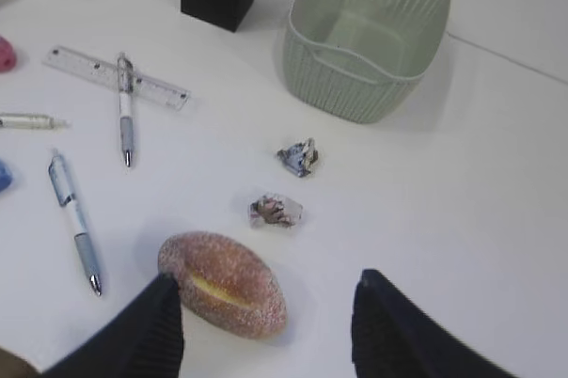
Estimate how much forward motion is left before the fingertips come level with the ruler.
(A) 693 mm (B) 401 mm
B
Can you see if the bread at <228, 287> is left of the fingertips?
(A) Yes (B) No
A
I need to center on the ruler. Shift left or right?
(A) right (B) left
B
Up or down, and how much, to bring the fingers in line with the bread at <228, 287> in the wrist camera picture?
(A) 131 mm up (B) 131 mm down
B
